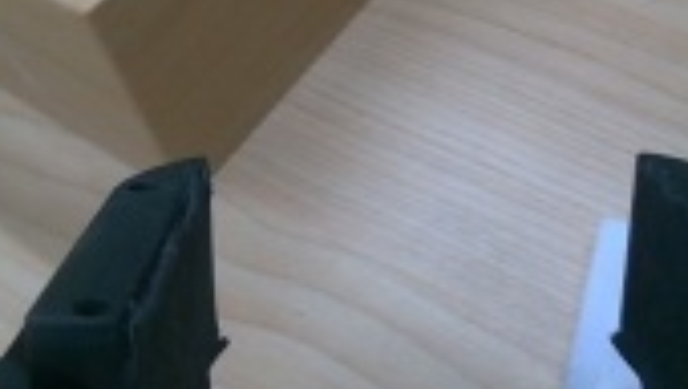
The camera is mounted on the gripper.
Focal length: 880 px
**Question:** Give me the depth of the small white tea bag packet at (596, 374).
**Answer:** 0.200 m

**Question:** Estimate, in the real 3D scene, the distance from the point at (313, 168) to the small white tea bag packet at (596, 374).
**Answer:** 0.091 m

**Question:** Tell me the distance from the camera to the point at (511, 350).
**Answer:** 0.207 m

**Question:** what is distance of the point at (95, 111) to the camera
**Answer:** 0.231 m

**Question:** In the actual world, the point at (252, 228) is how far from the point at (439, 87)?
**Answer:** 0.067 m

